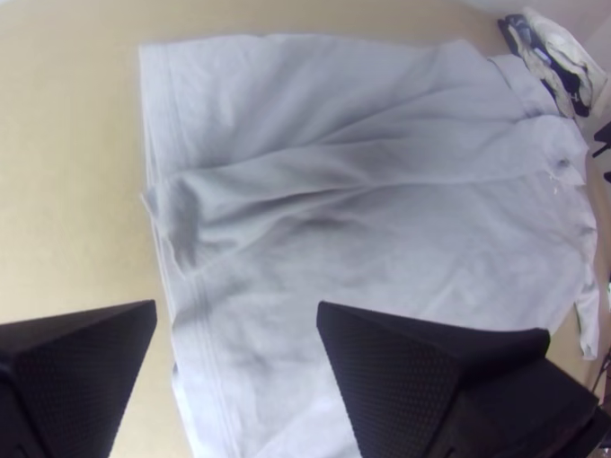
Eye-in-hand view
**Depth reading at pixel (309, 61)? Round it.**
23 centimetres

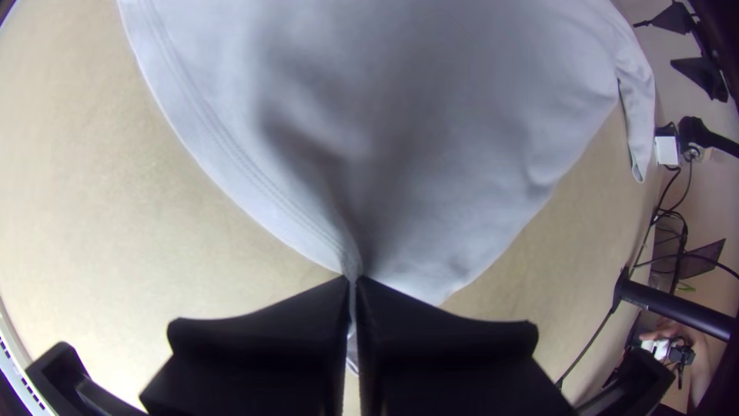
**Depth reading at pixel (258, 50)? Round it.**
10 centimetres

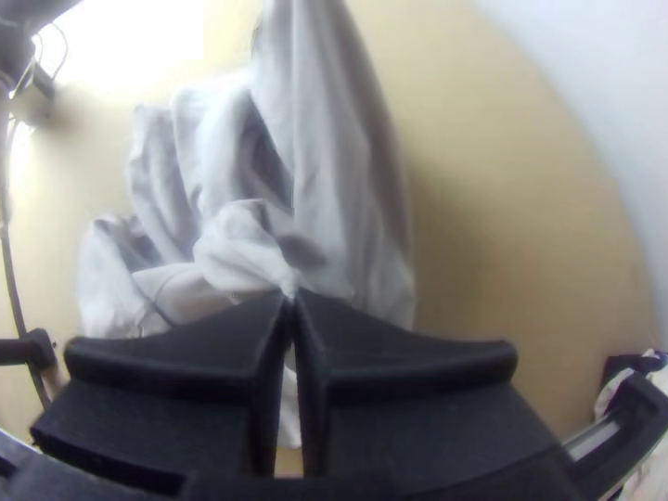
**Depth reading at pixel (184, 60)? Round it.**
30 centimetres

